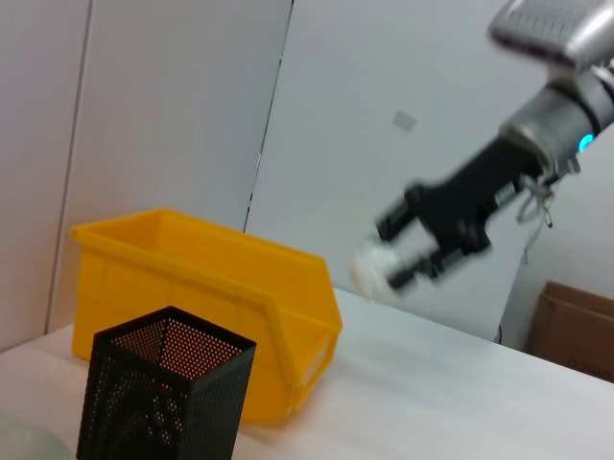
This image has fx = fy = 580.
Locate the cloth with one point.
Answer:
I can't see the cloth here.
Tell me the distance between the camera and the point at [481, 112].
Answer:
Looks like 0.794 metres.
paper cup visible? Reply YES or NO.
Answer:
NO.
Tell me the distance between the camera and the pen holder.
Answer:
0.318 metres or so.
How far away from the viewer does the bin at [201, 287] sit?
Answer:
0.454 metres, roughly.
How far from the camera would you say the cardboard box is?
Answer:
Somewhere near 2.455 metres.
Depth of the point at [40, 233] from the viewer?
Answer:
Around 0.500 metres.
